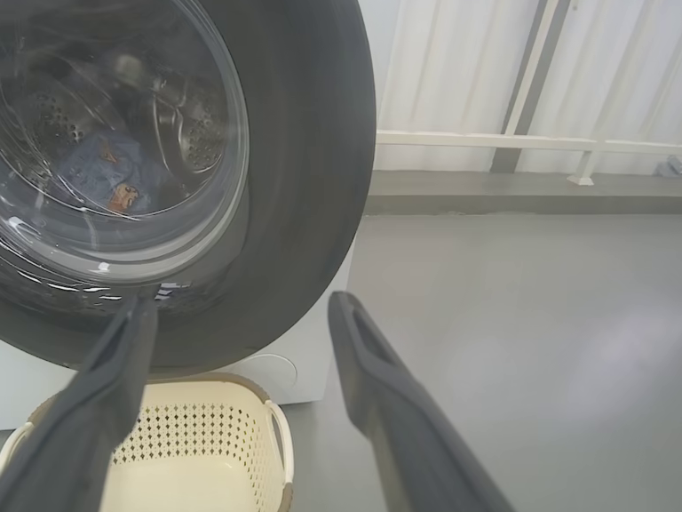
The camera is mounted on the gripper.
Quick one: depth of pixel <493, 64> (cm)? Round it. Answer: ~146 cm
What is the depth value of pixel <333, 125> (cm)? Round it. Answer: ~30 cm
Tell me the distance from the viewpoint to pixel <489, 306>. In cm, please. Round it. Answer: ~105 cm
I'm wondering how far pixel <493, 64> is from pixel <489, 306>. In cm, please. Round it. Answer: ~85 cm
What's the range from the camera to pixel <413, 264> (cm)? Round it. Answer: ~117 cm
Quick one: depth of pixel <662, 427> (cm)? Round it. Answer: ~81 cm
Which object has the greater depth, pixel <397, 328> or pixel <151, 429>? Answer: pixel <397, 328>
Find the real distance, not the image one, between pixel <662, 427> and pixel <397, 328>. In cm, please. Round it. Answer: ~44 cm
